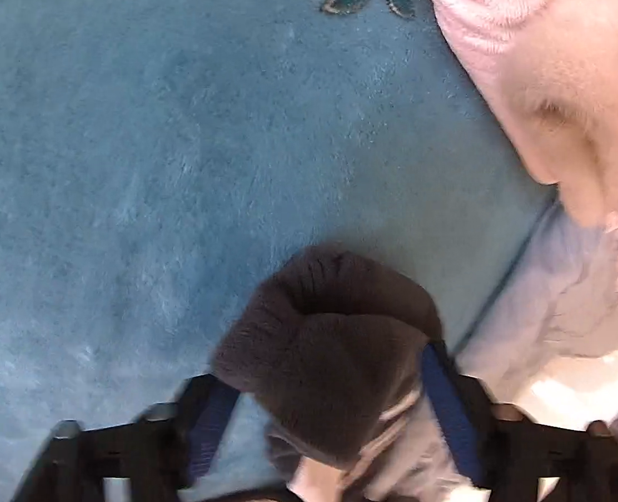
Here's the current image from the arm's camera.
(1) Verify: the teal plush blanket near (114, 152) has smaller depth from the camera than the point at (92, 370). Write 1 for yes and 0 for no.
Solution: 1
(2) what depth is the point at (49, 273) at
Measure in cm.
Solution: 10.7 centimeters or so.
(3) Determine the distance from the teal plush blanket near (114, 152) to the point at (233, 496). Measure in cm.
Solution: The distance is about 27.4 centimeters.
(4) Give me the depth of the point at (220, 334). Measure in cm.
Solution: 16.3 centimeters, roughly.
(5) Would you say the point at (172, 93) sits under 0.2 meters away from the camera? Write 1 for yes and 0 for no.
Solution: 1
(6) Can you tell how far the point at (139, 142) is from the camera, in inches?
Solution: 4.3 inches, roughly.
